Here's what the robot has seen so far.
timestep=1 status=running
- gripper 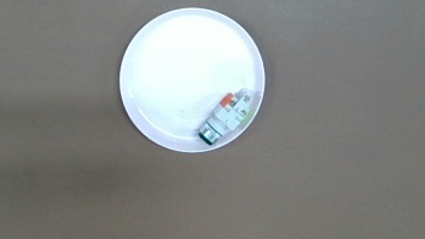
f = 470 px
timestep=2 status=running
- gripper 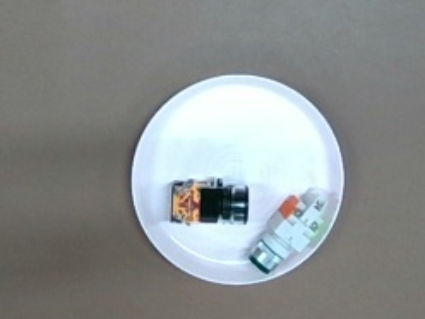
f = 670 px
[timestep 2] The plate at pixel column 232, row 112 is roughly 19 cm across.
